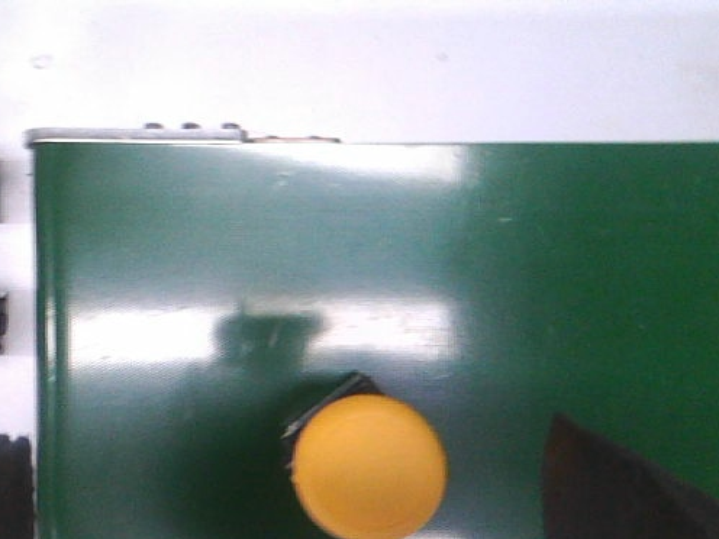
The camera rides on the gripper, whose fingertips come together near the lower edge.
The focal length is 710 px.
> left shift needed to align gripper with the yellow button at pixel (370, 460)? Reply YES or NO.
NO
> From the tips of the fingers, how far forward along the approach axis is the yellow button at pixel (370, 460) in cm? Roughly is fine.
5
